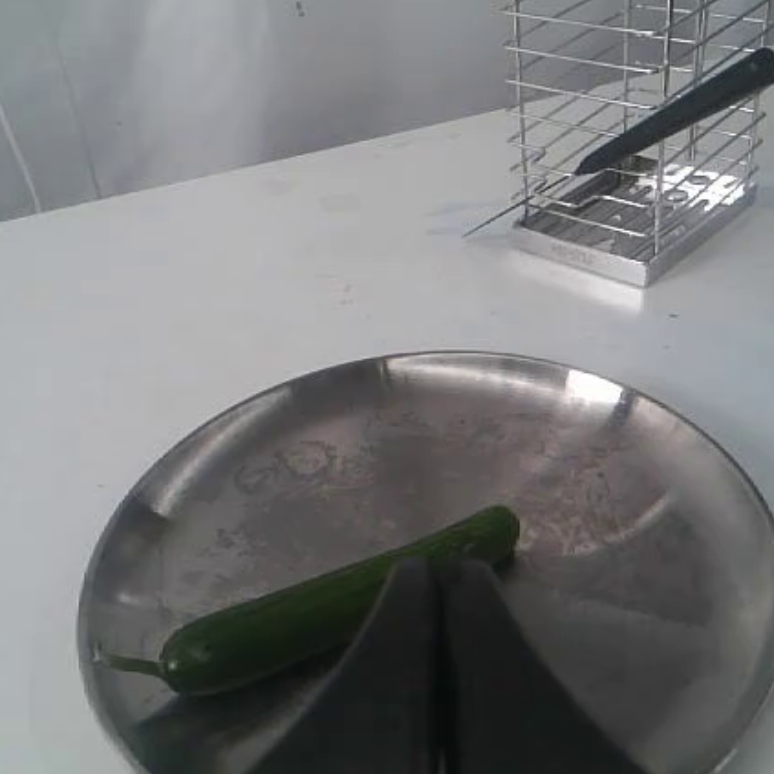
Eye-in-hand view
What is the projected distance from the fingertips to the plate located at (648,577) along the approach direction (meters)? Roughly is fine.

Approximately 0.18 meters

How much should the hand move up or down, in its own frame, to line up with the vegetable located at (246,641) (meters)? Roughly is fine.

Down 0.11 meters

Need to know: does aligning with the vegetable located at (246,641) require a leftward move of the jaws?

Yes

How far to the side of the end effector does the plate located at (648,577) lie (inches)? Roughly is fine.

Right 3 inches

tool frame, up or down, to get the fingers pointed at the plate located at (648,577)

Down

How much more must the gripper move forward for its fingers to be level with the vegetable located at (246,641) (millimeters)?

Approximately 148 millimeters

